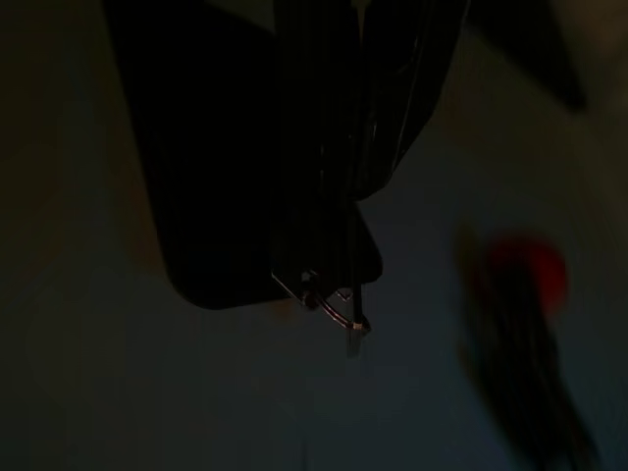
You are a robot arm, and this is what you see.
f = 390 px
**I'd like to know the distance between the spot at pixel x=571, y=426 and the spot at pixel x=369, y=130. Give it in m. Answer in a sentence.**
The distance of the spot at pixel x=571, y=426 from the spot at pixel x=369, y=130 is about 0.159 m.

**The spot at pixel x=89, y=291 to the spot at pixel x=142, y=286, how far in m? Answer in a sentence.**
As the crow flies, the spot at pixel x=89, y=291 to the spot at pixel x=142, y=286 is 0.012 m.

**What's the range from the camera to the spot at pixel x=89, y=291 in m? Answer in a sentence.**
The distance from the camera to the spot at pixel x=89, y=291 is 0.096 m.

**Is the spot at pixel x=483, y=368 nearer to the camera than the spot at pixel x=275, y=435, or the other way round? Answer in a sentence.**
Depth-wise, of the spot at pixel x=275, y=435 and the spot at pixel x=483, y=368, the nearer is the spot at pixel x=275, y=435.

